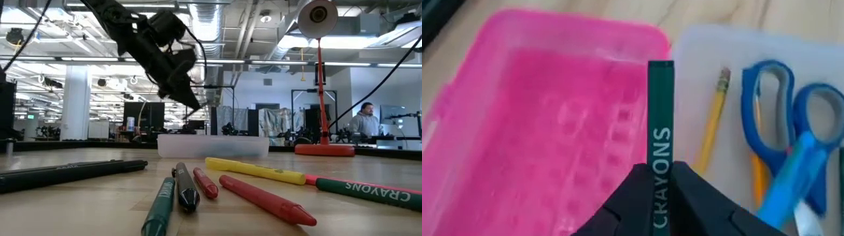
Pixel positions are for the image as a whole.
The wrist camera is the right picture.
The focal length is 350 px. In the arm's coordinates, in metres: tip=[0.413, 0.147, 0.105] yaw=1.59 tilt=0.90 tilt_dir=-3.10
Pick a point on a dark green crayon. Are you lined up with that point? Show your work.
Dark green crayon: at (659, 156)
Going straight down, the gripper lands at: (663, 180)
Error right in the image ≈ -0.002 m
Error up in the image ≈ 0.002 m
Image right, in the arm's axes = (cos(yaw), sin(yaw)) = (cos(1.59), sin(1.59)) = (-0.019, 1.000)
Image up, in the arm's axes = (-sin(yaw), cos(yaw)) = (-1.000, -0.019)
Move = error right × image right + error up × image up = -0.002 × (-0.019, 1.000) + 0.002 × (-1.000, -0.019) = (-0.002, -0.002) m
Target = tip + move = (0.413, 0.147) + (-0.002, -0.002) = (0.411, 0.145) m
Length of the move = √((-0.002)² + (-0.002)²) = 0.003 m
Lined up (within 0.02 m)? 0.003 < 0.02, so yes
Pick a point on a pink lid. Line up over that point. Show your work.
Pink lid: at (548, 133)
Going straight down, the gripper lands at: (663, 180)
Error right in the image ≈ -0.068 m
Error up in the image ≈ 0.073 m
Image right, in the arm's axes = (cos(yaw), sin(yaw)) = (cos(1.59), sin(1.59)) = (-0.019, 1.000)
Image up, in the arm's axes = (-sin(yaw), cos(yaw)) = (-1.000, -0.019)
Move = error right × image right + error up × image up = -0.068 × (-0.019, 1.000) + 0.073 × (-1.000, -0.019) = (-0.072, -0.069) m
Target = tip + move = (0.413, 0.147) + (-0.072, -0.069) = (0.341, 0.078) m
Length of the move = √((-0.072)² + (-0.069)²) = 0.100 m
Lined up before moving (within 0.02 m)? 0.100 ≥ 0.02, so no
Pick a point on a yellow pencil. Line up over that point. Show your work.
Yellow pencil: at (713, 123)
Going straight down, the gripper lands at: (663, 180)
Error right in the image ≈ 0.039 m
Error up in the image ≈ 0.075 m
Image right, in the arm's axes = (cos(yaw), sin(yaw)) = (cos(1.59), sin(1.59)) = (-0.019, 1.000)
Image up, in the arm's axes = (-sin(yaw), cos(yaw)) = (-1.000, -0.019)
Move = error right × image right + error up × image up = 0.039 × (-0.019, 1.000) + 0.075 × (-1.000, -0.019) = (-0.076, 0.038) m
Target = tip + move = (0.413, 0.147) + (-0.076, 0.038) = (0.337, 0.185) m
Length of the move = √((-0.076)² + 0.038²) = 0.085 m
Lined up before moving (within 0.02 m)? 0.085 ≥ 0.02, so no
